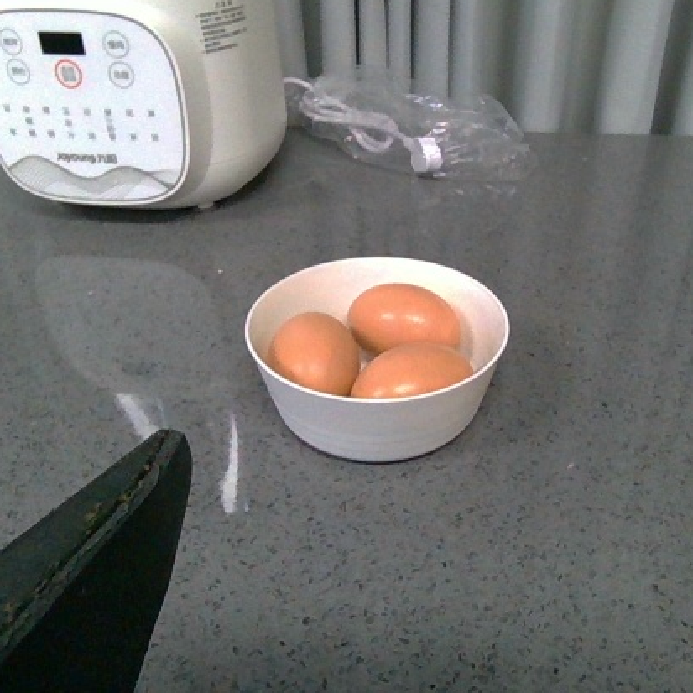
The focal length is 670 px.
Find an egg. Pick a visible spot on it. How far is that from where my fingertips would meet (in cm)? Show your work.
Where the fingertips would meet: pixel (446, 448), depth ≈ 10.0 cm
Egg: pixel (410, 369), depth ≈ 27.5 cm
Forward = object depth − fingertip depth = 27.5 − 10.0 = 17.5 cm
Right of the fingertips ≈ -0.1 cm
Down from the fingertips ≈ 0.7 cm
Distance = √(forward² + right² + down²) = √(17.5² + (-0.1)² + 0.7²) = 17.5 cm
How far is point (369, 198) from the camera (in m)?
0.552
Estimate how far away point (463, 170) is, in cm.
58.9
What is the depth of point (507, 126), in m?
0.594
